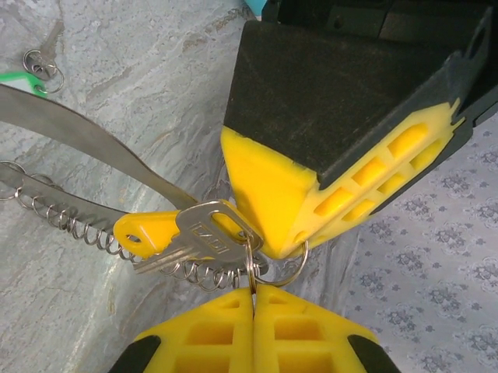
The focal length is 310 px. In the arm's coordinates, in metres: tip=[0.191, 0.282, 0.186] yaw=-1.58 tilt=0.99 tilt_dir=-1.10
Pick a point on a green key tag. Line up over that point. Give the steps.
Green key tag: at (26, 81)
Going straight down, the gripper lands at: (43, 238)
Offset right in the picture ≈ -0.007 m
Offset up in the picture ≈ 0.098 m
Picture right, in the arm's axes = (cos(yaw), sin(yaw)) = (cos(-1.58), sin(-1.58)) = (-0.009, -1.000)
Picture up, in the arm's axes = (-sin(yaw), cos(yaw)) = (1.000, -0.009)
Move = offset right × picture right + offset up × picture up = -0.007 × (-0.009, -1.000) + 0.098 × (1.000, -0.009) = (0.098, 0.006) m
New position = tip + move = (0.191, 0.282) + (0.098, 0.006) = (0.289, 0.288) m
Distance to move = √(0.098² + 0.006²) = 0.098 m
Already lined up (within 0.02 m)? 0.098 ≥ 0.02, so no
